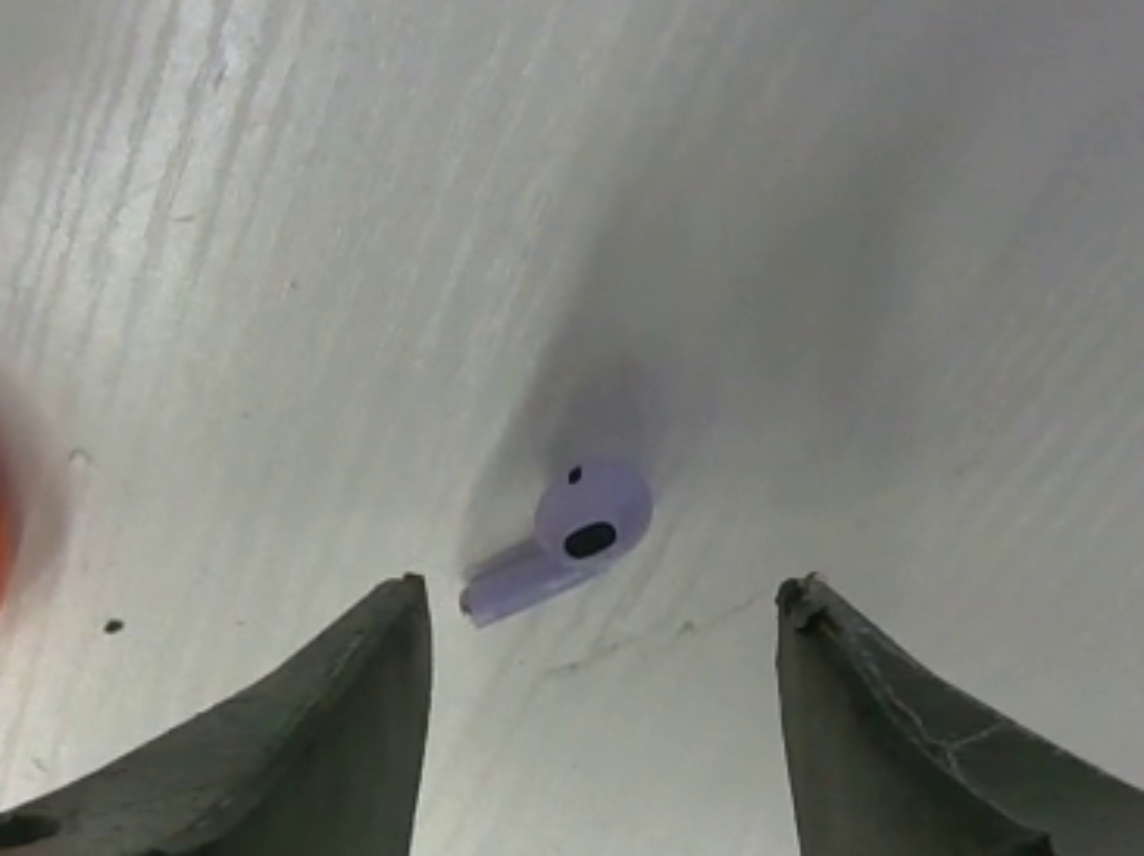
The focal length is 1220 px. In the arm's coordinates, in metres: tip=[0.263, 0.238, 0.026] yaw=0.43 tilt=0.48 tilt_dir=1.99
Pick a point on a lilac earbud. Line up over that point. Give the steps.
Lilac earbud: at (595, 510)
Going straight down, the gripper lands at: (603, 581)
Gap right in the picture ≈ -0.001 m
Gap up in the picture ≈ 0.010 m
Picture right, in the arm's axes = (cos(yaw), sin(yaw)) = (cos(0.43), sin(0.43)) = (0.909, 0.417)
Picture up, in the arm's axes = (-sin(yaw), cos(yaw)) = (-0.417, 0.909)
Move = gap right × picture right + gap up × picture up = -0.001 × (0.909, 0.417) + 0.010 × (-0.417, 0.909) = (-0.005, 0.009) m
New position = tip + move = (0.263, 0.238) + (-0.005, 0.009) = (0.258, 0.247) m
Length of the move = √((-0.005)² + 0.009²) = 0.010 m
Already lined up (within 0.02 m)? 0.010 < 0.02, so yes
